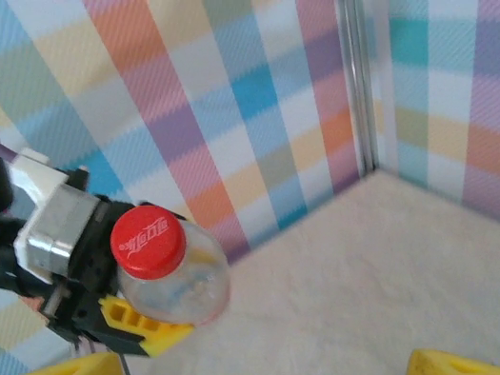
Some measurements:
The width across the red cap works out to 1.4 inches.
